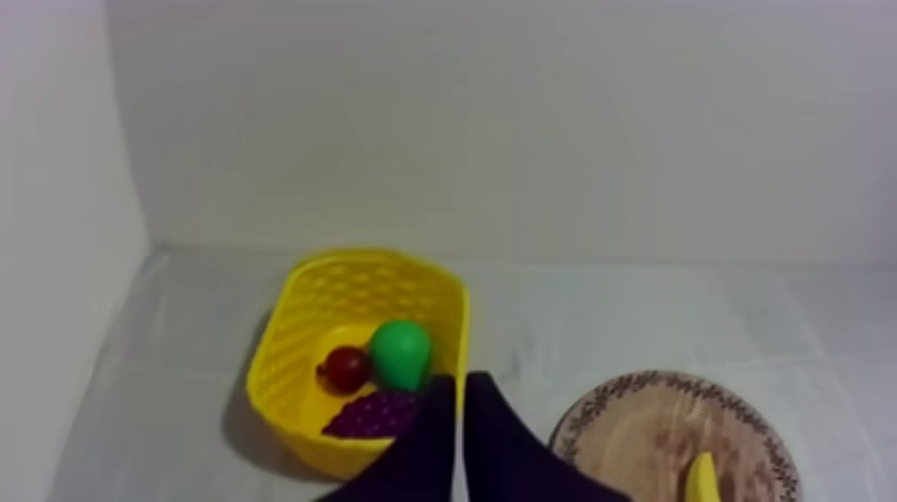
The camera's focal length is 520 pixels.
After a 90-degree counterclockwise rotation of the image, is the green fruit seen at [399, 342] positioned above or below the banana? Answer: below
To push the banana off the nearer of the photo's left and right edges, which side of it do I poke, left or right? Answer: left
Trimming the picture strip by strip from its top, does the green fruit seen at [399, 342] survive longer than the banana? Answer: no
